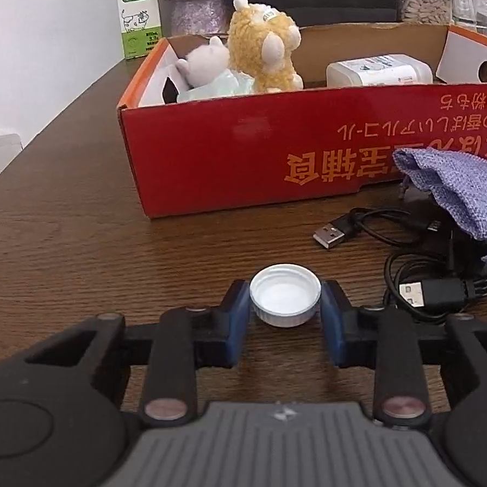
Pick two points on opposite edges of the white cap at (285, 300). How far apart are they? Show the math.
Actual size ≈ 2.6 cm
Endpoints: (285, 263), (285, 328)
Size in the image = 328 - 263 = 65 px
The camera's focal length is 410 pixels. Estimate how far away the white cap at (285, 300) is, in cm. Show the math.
Depth = focal length * actual size / size in the image = 410 * 2.6 / 65 = 16.4 cm
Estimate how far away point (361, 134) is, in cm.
22.8
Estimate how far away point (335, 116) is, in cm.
21.9
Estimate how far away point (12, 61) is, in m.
0.730
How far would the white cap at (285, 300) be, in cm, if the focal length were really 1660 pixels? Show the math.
Depth = focal length * actual size / size in the image = 1660 * 2.6 / 65 = 66.4 cm
